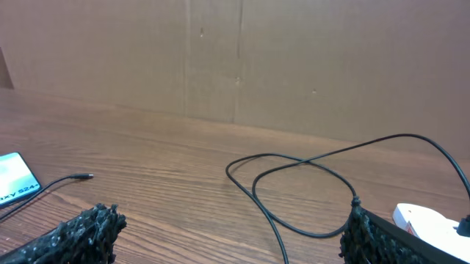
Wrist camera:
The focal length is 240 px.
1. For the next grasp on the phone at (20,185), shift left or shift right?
From what I can see, left.
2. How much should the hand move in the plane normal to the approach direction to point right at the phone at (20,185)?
You'd move 33.3 cm to the left and 16.0 cm down.
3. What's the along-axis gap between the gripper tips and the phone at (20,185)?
The phone at (20,185): 22.5 cm.
